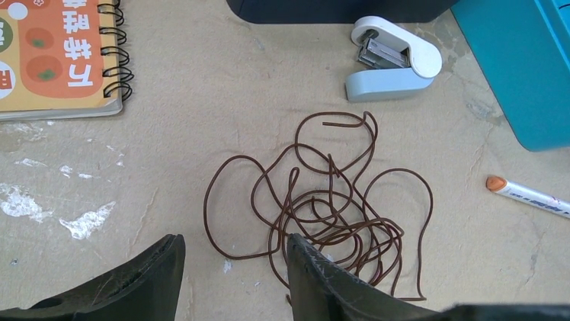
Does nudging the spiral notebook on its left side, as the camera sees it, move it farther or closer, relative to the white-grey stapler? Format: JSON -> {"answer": "closer"}
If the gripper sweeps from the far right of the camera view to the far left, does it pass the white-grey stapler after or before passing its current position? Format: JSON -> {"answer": "before"}
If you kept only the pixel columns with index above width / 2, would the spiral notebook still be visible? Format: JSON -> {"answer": "no"}
